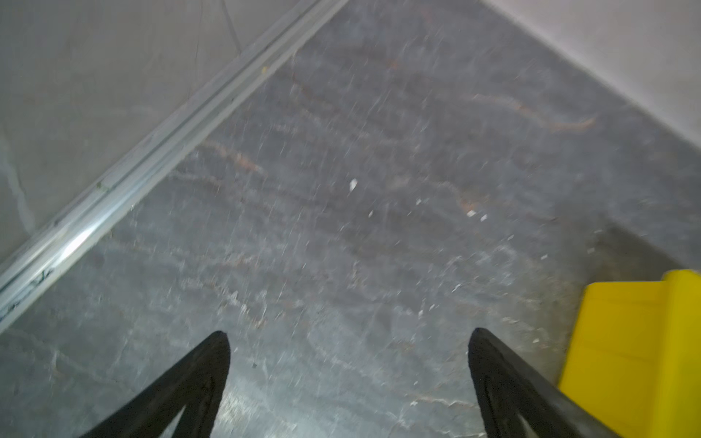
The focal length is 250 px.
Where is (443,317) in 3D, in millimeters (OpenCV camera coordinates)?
(90, 96, 236)

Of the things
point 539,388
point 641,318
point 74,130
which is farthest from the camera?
point 74,130

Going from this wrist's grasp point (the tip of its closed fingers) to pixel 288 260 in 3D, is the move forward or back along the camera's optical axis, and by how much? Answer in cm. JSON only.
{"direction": "forward", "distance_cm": 14.2}

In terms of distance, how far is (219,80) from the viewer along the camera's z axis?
32.3cm

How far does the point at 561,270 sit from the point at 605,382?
0.096m

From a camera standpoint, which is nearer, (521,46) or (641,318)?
(641,318)

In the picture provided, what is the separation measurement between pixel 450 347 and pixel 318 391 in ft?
0.411

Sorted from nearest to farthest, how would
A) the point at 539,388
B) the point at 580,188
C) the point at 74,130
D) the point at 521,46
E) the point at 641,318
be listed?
the point at 539,388 < the point at 641,318 < the point at 74,130 < the point at 580,188 < the point at 521,46

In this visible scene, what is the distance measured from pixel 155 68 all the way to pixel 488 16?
1.419 ft

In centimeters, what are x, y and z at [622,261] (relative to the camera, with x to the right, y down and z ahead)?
(30.1, 5.3, 27.1)

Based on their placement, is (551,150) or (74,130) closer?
(74,130)

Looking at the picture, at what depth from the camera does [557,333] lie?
24.3 cm

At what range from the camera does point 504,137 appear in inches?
11.72

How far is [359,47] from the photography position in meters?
0.311

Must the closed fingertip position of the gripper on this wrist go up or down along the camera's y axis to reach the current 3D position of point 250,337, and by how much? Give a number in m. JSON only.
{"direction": "down", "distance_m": 0.053}

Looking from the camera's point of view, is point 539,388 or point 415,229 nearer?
point 539,388

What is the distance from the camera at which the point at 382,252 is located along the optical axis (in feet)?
0.810

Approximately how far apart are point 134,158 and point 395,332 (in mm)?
328

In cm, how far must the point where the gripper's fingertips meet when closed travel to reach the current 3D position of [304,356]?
14.6

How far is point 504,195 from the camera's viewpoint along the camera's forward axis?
0.908ft

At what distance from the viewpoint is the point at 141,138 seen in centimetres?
29.2

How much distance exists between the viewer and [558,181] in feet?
0.949

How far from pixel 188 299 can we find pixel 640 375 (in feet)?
1.180

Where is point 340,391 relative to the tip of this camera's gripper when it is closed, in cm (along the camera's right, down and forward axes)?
(-0.8, 9.5, 11.8)

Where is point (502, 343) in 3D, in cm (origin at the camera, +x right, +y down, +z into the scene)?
(5.1, 4.1, 8.1)

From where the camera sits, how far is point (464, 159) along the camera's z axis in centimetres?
28.4

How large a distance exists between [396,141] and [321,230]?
0.418 feet
